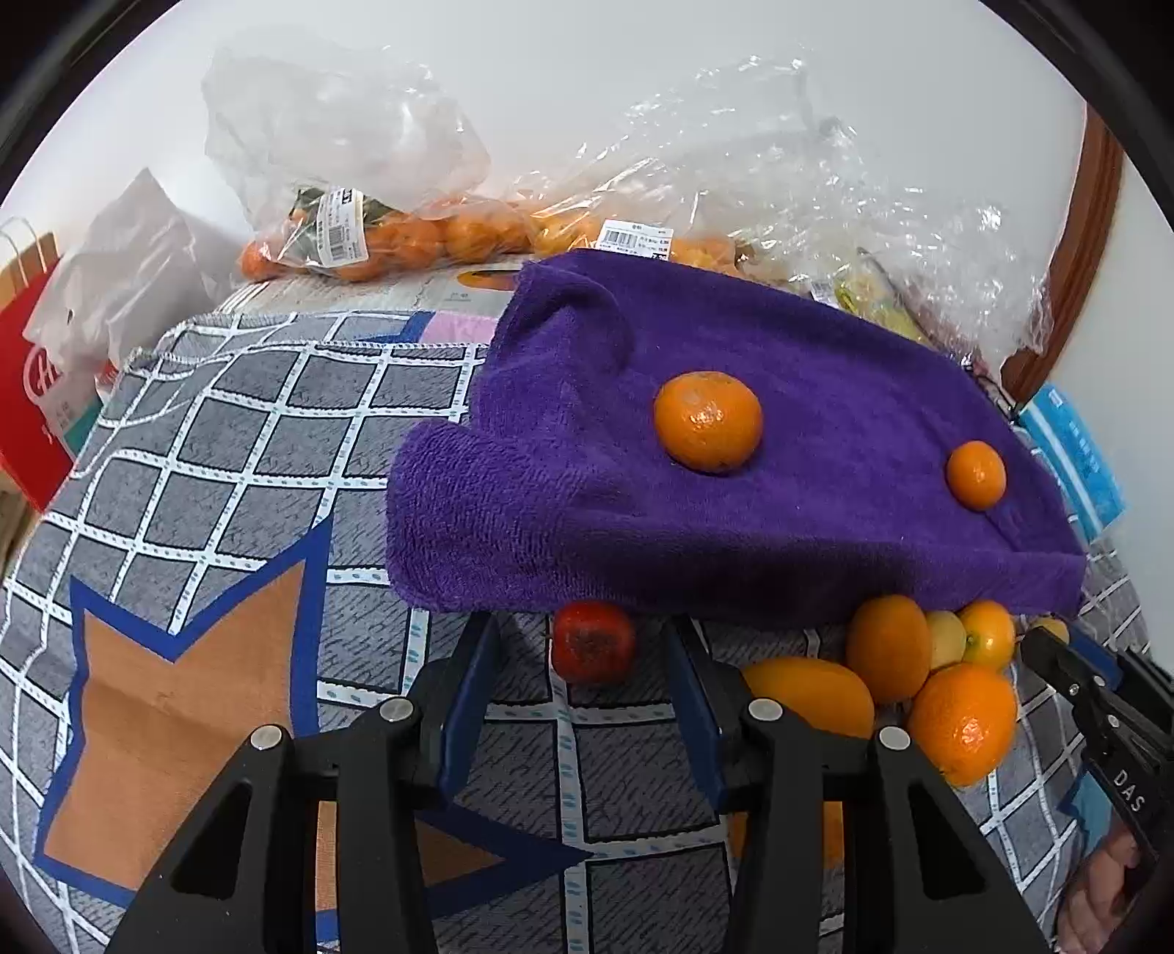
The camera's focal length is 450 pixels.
Q: Let me know whether the small red fruit seen at <593, 641> exceeds 1.5 inches in width.
A: Nope
Q: How far from the small red fruit seen at <593, 641> is the grey checked cover seen at <250, 428>? A rough figure will do.
A: ~7 inches
Q: What is the depth value of the orange seen at <706, 415>? A rough figure will do.
A: ~6 inches
Q: Give me the range from the camera to the grey checked cover seen at <250, 428>. A rough figure will do.
A: ~6 inches
Q: Checking: how far is the purple towel seen at <540, 505> from my camera right now? A rough figure will do.
A: ~4 inches
